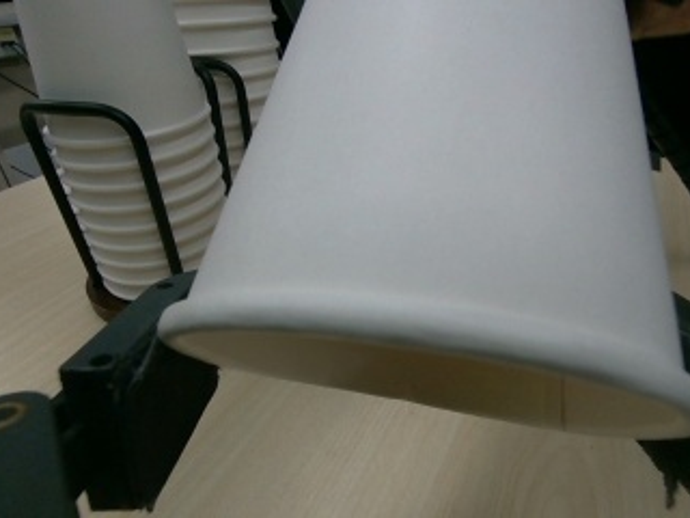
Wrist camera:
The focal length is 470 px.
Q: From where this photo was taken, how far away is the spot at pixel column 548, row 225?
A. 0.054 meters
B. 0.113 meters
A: A
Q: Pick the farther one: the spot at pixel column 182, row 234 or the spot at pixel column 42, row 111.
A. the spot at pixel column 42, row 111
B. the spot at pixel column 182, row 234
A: B
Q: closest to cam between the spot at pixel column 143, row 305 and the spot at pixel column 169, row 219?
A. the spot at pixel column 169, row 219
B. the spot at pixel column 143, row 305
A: B
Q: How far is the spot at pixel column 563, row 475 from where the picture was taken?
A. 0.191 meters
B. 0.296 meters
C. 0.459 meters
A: A
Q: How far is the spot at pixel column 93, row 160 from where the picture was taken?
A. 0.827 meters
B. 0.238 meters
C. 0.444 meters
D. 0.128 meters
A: B
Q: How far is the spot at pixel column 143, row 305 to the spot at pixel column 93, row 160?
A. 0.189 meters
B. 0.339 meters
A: A
